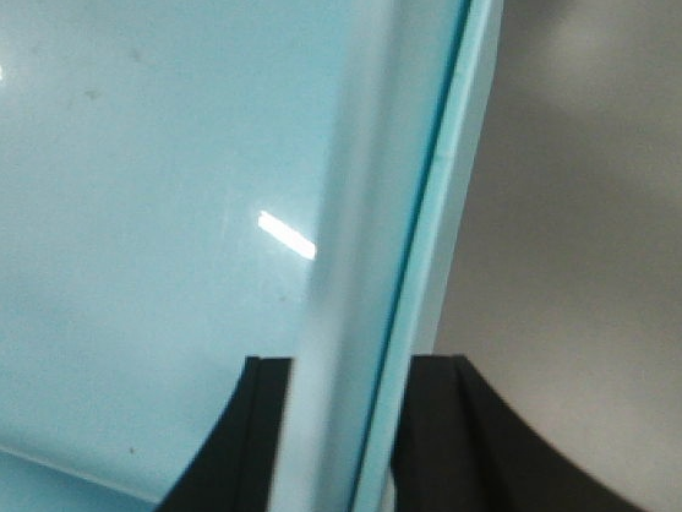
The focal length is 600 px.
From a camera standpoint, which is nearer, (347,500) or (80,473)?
(347,500)

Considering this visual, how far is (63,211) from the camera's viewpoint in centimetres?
22.0

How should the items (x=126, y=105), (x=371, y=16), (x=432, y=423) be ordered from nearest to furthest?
(x=371, y=16) → (x=432, y=423) → (x=126, y=105)

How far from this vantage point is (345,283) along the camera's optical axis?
0.258ft

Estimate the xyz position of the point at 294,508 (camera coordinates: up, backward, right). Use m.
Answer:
(-0.033, -0.082, -0.006)

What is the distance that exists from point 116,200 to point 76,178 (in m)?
0.02

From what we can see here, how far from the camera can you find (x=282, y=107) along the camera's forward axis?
215 millimetres

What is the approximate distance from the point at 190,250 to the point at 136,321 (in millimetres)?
33

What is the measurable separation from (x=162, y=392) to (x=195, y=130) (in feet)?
0.32

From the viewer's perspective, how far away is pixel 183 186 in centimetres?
21.7

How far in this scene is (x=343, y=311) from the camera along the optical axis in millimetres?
78

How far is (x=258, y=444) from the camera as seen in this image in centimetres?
8.9

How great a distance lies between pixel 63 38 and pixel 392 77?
18.0 centimetres

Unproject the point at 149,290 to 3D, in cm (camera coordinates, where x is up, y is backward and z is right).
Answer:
(-1.2, -22.1, -6.9)

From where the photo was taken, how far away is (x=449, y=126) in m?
0.11

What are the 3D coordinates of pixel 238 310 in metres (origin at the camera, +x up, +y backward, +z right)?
(-0.020, -0.221, -0.037)

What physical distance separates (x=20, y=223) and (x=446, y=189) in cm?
17.2

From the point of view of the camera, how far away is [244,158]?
21.4cm

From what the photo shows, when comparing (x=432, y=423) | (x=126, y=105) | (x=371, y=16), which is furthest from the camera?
(x=126, y=105)

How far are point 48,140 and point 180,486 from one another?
0.17 meters

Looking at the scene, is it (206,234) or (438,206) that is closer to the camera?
(438,206)

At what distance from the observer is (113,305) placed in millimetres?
222

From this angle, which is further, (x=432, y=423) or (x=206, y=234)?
(x=206, y=234)
